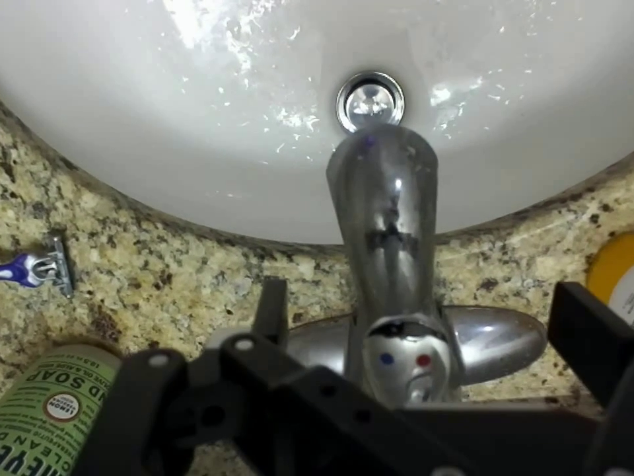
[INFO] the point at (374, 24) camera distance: 9 in
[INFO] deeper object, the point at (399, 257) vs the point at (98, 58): the point at (98, 58)
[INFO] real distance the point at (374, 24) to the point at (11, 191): 8 in
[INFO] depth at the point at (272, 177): 11 in
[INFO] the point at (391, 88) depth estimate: 10 in
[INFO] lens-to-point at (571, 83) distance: 9 in
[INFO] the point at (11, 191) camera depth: 10 in
